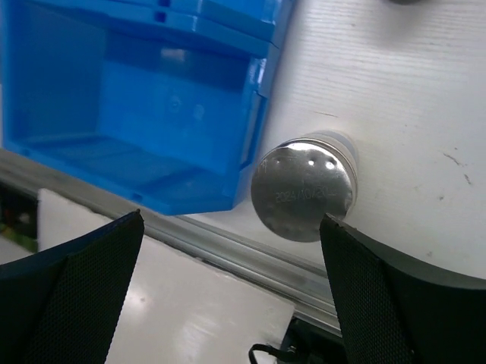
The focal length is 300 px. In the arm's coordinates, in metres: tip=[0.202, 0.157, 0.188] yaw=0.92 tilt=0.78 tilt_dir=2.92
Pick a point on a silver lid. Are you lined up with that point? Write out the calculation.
Silver lid: pixel (304, 180)
Spot straight below the gripper: (249, 206)
Offset right in the image ≈ 0.032 m
Offset up in the image ≈ 0.018 m
Image right, in the arm's axes = (cos(yaw), sin(yaw)) = (cos(0.92), sin(0.92)) = (0.606, 0.796)
Image up, in the arm's axes = (-sin(yaw), cos(yaw)) = (-0.796, 0.606)
Move = offset right × image right + offset up × image up = 0.032 × (0.606, 0.796) + 0.018 × (-0.796, 0.606) = (0.005, 0.036) m
Target = tip + move = (0.202, 0.157) + (0.005, 0.036) = (0.207, 0.193) m
Distance to move = √(0.005² + 0.036²) = 0.036 m
Lined up (within 0.02 m)? 0.036 ≥ 0.02, so no
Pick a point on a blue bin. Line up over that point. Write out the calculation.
Blue bin: pixel (139, 98)
Spot straight below the gripper: (249, 206)
Offset right in the image ≈ -0.196 m
Offset up in the image ≈ 0.078 m
Image right, in the arm's axes = (cos(yaw), sin(yaw)) = (cos(0.92), sin(0.92)) = (0.606, 0.796)
Image up, in the arm's axes = (-sin(yaw), cos(yaw)) = (-0.796, 0.606)
Move = offset right × image right + offset up × image up = -0.196 × (0.606, 0.796) + 0.078 × (-0.796, 0.606) = (-0.181, -0.109) m
Target = tip + move = (0.202, 0.157) + (-0.181, -0.109) = (0.021, 0.048) m
Distance to move = √((-0.181)² + (-0.109)²) = 0.211 m
Already lined up (within 0.02 m)? 0.211 ≥ 0.02, so no
